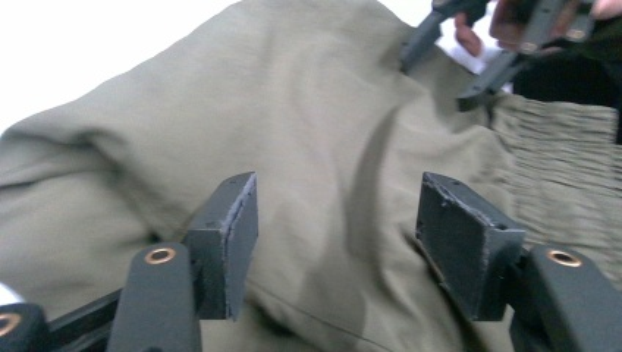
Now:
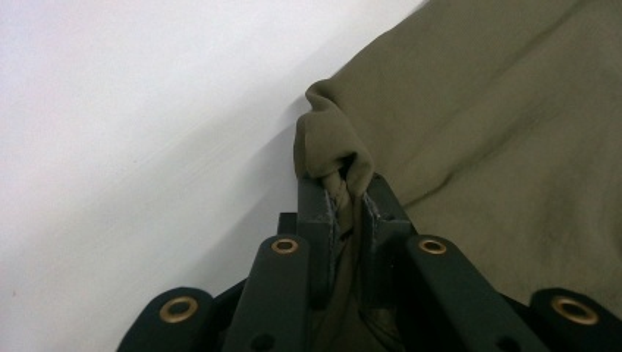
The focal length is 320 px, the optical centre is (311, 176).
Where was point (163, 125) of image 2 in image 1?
out of view
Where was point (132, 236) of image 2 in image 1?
out of view
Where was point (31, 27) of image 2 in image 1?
out of view
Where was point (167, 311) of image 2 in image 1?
on the gripper
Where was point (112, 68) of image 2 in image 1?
out of view
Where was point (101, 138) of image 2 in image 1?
out of view
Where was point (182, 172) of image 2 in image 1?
out of view
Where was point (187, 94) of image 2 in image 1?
out of view
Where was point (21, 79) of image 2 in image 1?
out of view
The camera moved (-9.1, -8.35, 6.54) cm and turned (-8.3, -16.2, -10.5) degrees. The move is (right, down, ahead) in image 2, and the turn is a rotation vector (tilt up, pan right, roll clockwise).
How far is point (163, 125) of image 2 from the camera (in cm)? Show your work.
In image 1: out of view, so can't triangulate
Estimated depth ≈ 12.9 cm
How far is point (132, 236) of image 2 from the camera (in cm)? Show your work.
In image 1: out of view, so can't triangulate
Estimated depth ≈ 11.1 cm
